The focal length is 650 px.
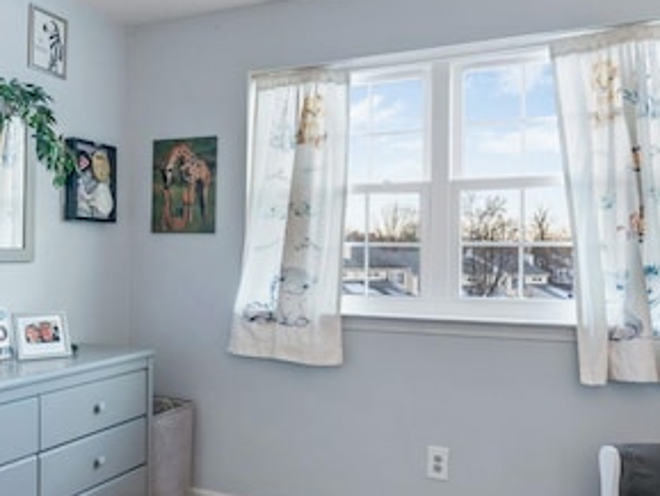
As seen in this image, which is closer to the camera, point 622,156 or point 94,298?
point 622,156

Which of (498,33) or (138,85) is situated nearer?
(498,33)

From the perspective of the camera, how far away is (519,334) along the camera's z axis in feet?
8.79

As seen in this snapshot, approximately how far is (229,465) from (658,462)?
1801mm

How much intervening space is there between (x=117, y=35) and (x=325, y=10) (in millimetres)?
1107

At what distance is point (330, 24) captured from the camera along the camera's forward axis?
299 centimetres

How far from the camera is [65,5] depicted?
2931 millimetres

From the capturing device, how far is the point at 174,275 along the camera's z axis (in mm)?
3223

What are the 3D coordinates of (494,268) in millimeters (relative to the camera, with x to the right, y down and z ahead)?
(663, 91, 2815)

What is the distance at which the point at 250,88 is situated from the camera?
121 inches

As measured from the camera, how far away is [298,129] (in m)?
2.93

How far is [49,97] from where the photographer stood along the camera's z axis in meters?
2.75

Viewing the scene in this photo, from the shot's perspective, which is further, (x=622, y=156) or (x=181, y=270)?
(x=181, y=270)

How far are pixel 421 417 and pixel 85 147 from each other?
1960mm

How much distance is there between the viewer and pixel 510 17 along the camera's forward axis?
108 inches

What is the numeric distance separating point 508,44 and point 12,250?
7.19 ft

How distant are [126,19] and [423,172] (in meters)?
1.70

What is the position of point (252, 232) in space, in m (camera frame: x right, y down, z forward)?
(-0.37, -0.07, 3.01)

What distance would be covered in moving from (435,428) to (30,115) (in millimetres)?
2132

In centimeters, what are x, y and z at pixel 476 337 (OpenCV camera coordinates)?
(57, 37, 273)

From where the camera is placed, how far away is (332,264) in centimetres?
288
